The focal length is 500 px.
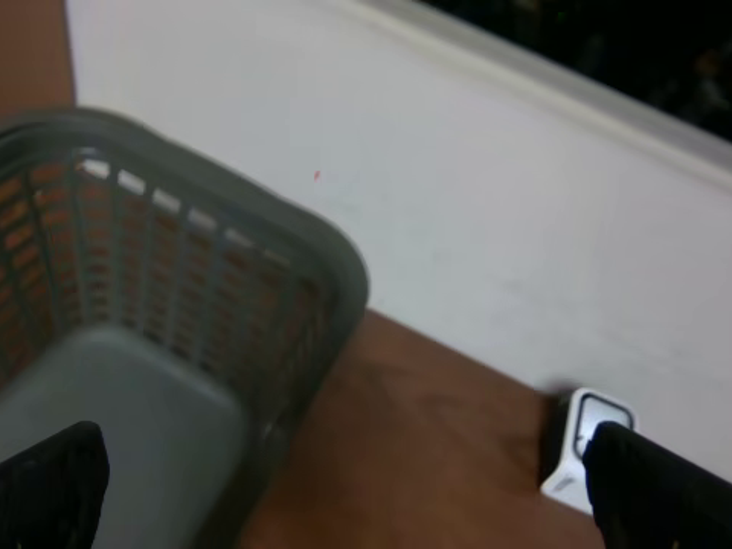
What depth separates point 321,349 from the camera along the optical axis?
317 millimetres

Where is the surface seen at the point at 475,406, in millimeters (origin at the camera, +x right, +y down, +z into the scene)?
(143, 173, 658)

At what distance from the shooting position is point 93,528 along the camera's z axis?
0.09 m

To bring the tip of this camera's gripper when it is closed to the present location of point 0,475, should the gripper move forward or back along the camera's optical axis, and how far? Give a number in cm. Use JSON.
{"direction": "back", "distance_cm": 2.5}

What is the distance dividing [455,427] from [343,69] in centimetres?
44.2

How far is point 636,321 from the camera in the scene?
23.16 inches

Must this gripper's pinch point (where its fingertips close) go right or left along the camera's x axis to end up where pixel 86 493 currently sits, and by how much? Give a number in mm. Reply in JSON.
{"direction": "left", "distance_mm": 46}

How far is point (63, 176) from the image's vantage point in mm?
393

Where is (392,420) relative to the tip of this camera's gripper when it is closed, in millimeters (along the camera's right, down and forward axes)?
(38, 144, 513)

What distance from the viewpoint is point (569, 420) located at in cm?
59.5

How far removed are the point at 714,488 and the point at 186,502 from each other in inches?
18.42

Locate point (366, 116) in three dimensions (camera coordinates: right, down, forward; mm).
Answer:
(0, -170, 534)

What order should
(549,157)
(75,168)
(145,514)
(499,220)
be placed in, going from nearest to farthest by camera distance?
(75,168) < (145,514) < (549,157) < (499,220)

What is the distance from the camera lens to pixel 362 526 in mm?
513

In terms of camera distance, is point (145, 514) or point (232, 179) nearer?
point (232, 179)

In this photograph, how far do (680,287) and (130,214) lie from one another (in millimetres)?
561

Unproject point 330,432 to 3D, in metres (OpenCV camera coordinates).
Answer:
(-0.042, 0.183, 0.572)

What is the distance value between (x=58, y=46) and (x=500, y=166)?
0.56 metres

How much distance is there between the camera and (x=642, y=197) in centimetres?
49.7

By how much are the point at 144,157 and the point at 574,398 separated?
1.768ft

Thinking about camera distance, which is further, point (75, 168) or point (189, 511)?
point (189, 511)

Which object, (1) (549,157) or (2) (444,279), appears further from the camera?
(2) (444,279)

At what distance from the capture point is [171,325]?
0.50m

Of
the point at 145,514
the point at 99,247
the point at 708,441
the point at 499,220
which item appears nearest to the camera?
the point at 145,514

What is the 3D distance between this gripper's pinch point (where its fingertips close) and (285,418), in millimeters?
196

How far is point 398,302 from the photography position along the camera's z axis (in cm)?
69.1

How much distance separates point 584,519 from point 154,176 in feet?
1.98
